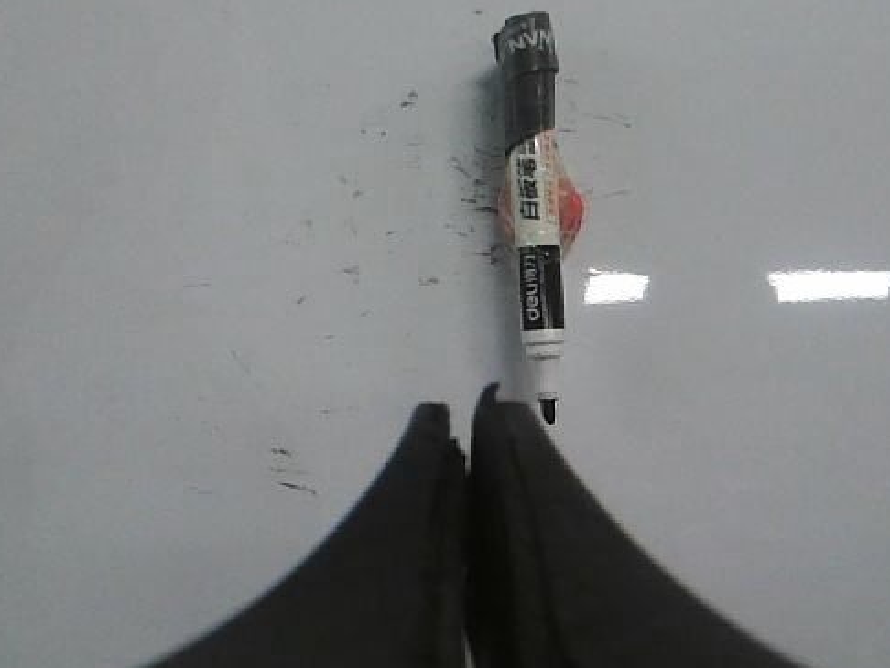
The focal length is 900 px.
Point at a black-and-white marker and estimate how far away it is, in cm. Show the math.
Pixel: (535, 231)
Edge pixels: (522, 15), (556, 402)
Size in the image = √((556 − 522)² + (402 − 15)²) = 388 px
True size ≈ 13.4 cm
Depth = focal length × true size / size in the image = 900 × 13.4 / 388 = 31.1 cm
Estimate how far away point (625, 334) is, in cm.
32.2
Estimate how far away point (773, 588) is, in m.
0.31
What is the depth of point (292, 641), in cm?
6.2
